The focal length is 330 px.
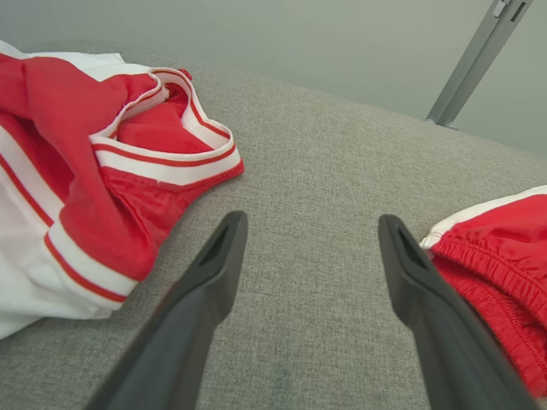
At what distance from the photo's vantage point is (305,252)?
193 millimetres

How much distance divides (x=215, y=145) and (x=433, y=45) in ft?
1.72

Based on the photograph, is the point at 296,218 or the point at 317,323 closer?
the point at 317,323

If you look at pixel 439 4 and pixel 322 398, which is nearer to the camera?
pixel 322 398

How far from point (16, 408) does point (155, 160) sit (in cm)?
11.2

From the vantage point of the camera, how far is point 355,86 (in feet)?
2.04

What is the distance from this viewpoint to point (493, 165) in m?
0.32

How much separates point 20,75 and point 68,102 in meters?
0.03

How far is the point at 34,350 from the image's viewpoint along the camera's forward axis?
0.14 meters

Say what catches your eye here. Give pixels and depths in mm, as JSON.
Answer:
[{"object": "jersey", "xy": [5, 177], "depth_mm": 152}]

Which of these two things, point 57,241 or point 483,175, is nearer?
point 57,241

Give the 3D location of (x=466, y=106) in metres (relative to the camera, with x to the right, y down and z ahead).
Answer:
(0.385, -0.198, 0.627)

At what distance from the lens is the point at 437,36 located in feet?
1.79

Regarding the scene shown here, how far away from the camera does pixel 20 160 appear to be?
0.16 meters

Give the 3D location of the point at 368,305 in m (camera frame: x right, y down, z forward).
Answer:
(0.052, 0.056, 0.178)

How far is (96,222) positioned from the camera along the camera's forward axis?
127 mm

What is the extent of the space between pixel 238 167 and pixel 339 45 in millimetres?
458

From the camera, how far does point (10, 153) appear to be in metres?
0.16
